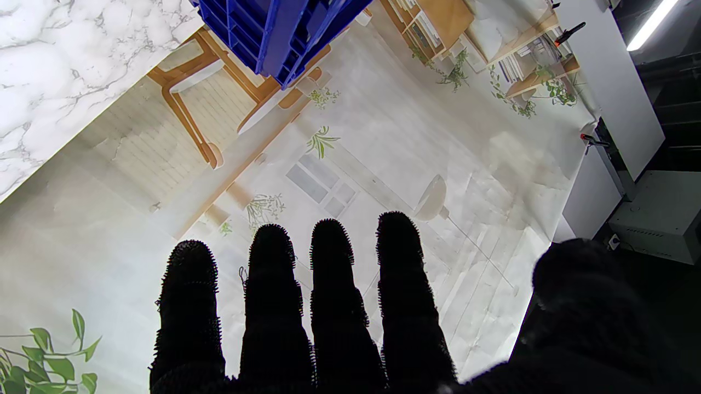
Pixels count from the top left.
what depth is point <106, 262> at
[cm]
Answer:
43.3 centimeters.
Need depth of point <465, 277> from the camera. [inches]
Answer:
30.1 inches.
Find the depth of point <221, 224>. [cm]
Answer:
55.8 centimeters.
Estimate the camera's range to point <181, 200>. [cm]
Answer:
51.2 centimeters.
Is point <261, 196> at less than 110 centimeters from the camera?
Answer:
Yep.
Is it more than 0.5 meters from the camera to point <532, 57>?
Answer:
Yep.
